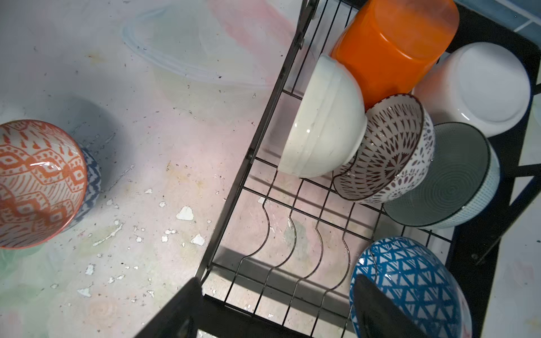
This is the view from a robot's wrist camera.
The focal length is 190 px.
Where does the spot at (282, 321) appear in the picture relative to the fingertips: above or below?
Below.

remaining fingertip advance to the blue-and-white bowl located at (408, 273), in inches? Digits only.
3

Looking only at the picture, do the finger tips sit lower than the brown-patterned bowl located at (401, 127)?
Yes.

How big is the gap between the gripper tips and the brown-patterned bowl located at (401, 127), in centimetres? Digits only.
21

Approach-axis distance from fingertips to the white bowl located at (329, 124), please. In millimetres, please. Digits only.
96

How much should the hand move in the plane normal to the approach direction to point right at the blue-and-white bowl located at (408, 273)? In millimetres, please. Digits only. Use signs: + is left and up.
(-141, -88)

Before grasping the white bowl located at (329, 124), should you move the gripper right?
Yes.

